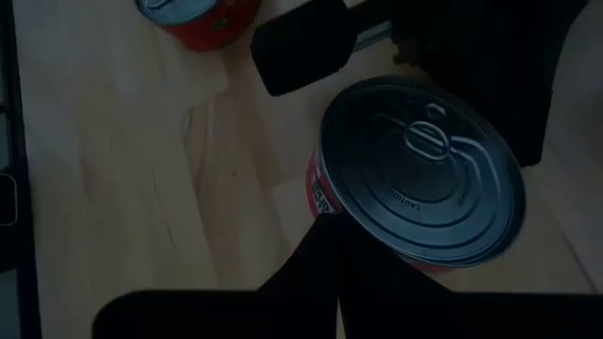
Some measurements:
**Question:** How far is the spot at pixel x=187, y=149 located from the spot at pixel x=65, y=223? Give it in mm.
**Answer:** It comes to 117 mm.

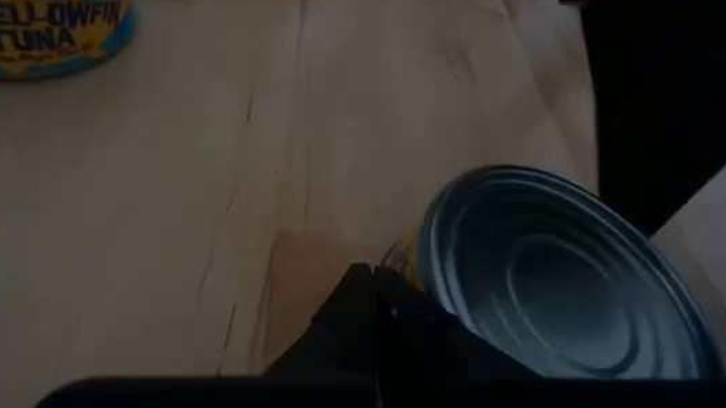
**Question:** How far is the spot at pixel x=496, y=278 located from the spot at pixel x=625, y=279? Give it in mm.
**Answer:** It comes to 39 mm.

